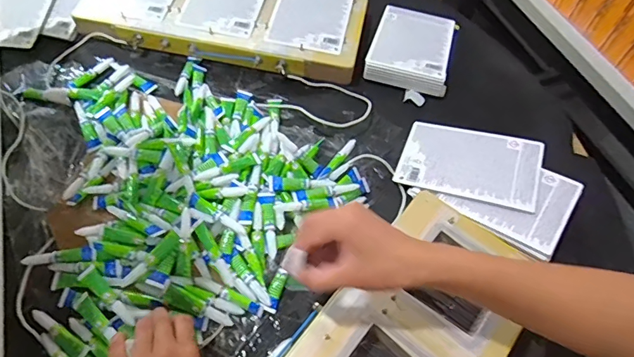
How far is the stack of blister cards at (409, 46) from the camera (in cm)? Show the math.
Opposite edges: (365, 57), (447, 77)
True size ≈ 13.1 cm
Apparent size = √((447 - 365)² + (77 - 57)²) = 84 px
Focal length ≈ 440 px
Depth = focal length × true size / apparent size = 440 × 13.1 / 84 = 68.6 cm
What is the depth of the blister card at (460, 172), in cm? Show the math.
Opposite edges: (403, 148), (540, 179)
True size ≈ 18.1 cm
Apparent size = √((540 - 403)² + (179 - 148)²) = 140 px
Depth = focal length × true size / apparent size = 440 × 18.1 / 140 = 56.9 cm
